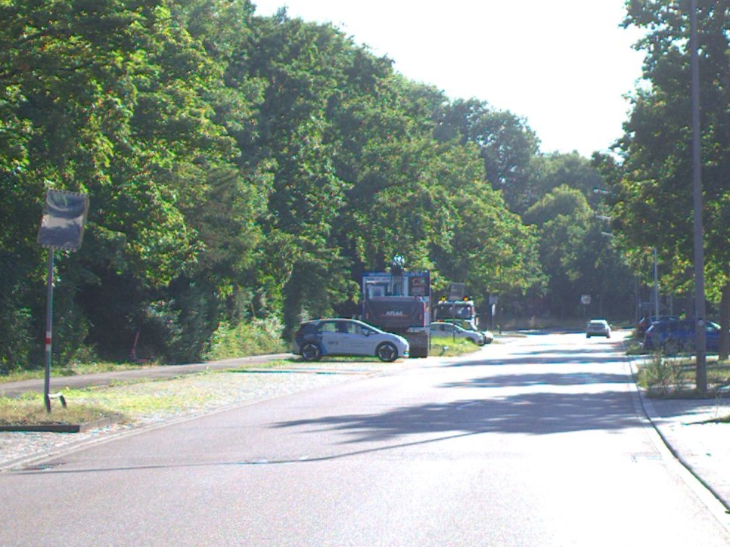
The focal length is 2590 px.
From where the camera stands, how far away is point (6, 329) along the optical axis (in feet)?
205

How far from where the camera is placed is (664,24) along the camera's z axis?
60.3 m

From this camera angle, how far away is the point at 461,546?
58.3ft

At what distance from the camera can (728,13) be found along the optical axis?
5818 cm

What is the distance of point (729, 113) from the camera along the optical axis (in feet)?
188

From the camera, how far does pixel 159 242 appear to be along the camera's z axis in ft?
247

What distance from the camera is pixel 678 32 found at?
60209mm

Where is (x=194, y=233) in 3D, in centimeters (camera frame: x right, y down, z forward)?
(-474, -110, 7245)

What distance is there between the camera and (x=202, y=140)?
72.4m

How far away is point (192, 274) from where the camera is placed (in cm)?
7555
